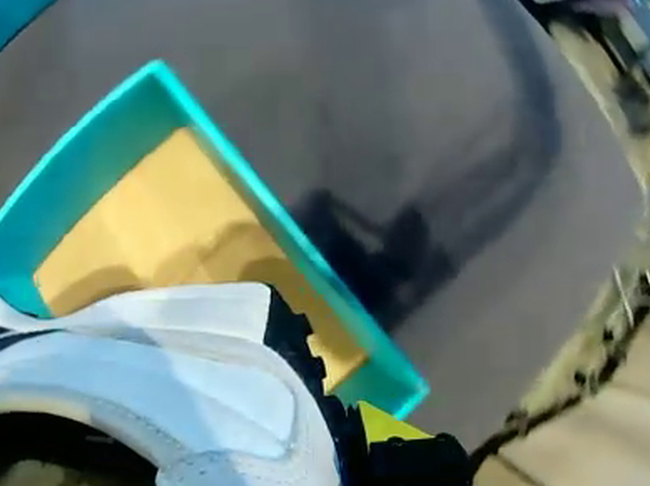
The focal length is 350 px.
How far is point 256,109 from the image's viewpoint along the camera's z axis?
0.40 m

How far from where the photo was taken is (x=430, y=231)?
16.93 inches

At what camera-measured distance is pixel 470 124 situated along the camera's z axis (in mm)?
452

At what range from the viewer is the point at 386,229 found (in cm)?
42.0

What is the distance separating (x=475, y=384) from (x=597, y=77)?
2214 mm

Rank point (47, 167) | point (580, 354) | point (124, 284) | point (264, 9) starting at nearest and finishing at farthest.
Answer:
point (47, 167) → point (124, 284) → point (264, 9) → point (580, 354)

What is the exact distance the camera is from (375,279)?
41.3 centimetres

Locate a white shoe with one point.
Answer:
(116, 379)

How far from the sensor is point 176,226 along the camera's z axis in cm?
37.4

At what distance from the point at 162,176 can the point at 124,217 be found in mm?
67

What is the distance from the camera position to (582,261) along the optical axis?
478 millimetres

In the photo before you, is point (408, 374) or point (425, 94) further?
point (425, 94)

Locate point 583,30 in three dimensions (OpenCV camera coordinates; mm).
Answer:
(1685, -1447, 1537)

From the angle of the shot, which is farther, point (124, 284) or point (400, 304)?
point (400, 304)

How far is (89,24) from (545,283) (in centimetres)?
80.4

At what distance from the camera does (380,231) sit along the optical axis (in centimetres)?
41.8

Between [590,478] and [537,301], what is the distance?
0.94 meters

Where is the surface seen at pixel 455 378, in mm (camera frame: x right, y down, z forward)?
(175, 179, 424)
